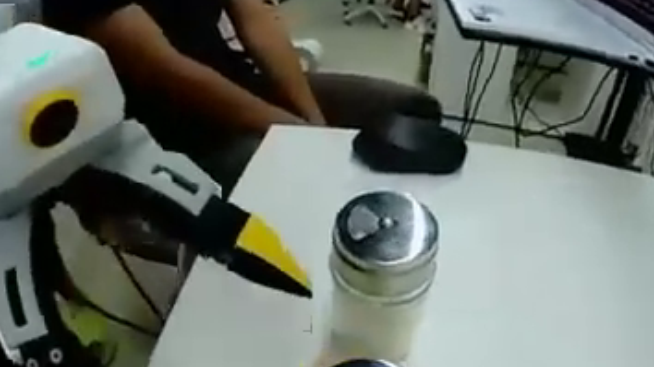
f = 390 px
If you measured the black mouse with a tape, what would you get along its longest side?
102 millimeters
